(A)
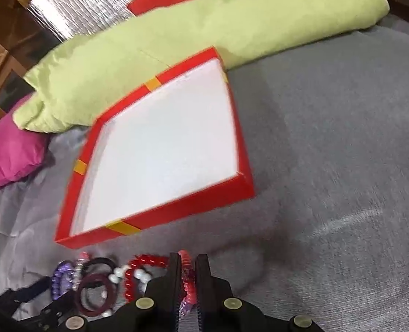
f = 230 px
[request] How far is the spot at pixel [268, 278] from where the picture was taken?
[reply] 13cm.
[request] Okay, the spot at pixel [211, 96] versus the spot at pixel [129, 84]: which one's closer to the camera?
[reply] The spot at pixel [211, 96].
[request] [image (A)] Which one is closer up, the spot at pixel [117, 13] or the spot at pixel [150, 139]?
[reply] The spot at pixel [150, 139].
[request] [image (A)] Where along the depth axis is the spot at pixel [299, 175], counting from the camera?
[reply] 17cm.
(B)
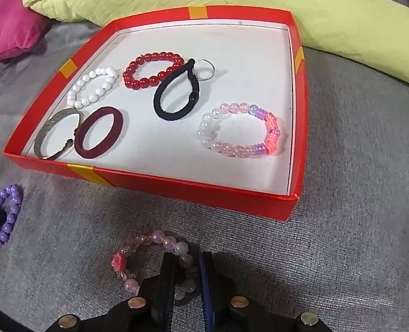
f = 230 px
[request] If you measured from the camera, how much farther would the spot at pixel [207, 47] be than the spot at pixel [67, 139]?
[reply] 5cm.
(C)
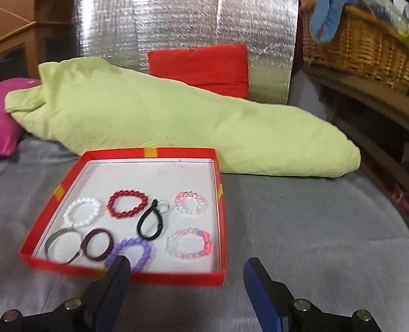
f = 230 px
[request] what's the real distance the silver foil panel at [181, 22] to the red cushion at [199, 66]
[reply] 23cm.
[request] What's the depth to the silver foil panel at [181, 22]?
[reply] 83cm.
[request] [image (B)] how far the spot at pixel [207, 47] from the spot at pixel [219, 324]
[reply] 25cm.
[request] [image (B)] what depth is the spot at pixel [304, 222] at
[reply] 12cm.
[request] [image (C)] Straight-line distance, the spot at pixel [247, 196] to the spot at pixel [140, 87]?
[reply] 30cm.
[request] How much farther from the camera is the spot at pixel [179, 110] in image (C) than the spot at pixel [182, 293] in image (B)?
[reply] 33cm.
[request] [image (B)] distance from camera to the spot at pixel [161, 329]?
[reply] 6cm.
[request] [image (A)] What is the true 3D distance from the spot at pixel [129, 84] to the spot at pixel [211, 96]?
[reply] 19cm.
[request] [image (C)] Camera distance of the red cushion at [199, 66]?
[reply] 86cm.
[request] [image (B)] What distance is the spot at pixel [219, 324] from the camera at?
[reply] 6cm.
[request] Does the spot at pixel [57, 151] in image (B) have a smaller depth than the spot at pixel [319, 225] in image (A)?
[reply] No.
